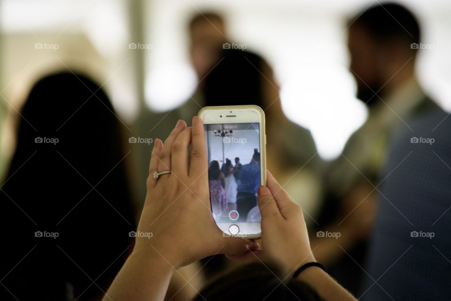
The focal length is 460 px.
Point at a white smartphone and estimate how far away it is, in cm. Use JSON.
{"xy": [235, 166], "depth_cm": 54.5}
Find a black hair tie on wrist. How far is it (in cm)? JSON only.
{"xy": [308, 266], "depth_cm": 44.6}
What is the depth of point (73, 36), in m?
0.688
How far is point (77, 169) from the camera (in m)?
0.624
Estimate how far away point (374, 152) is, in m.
0.667
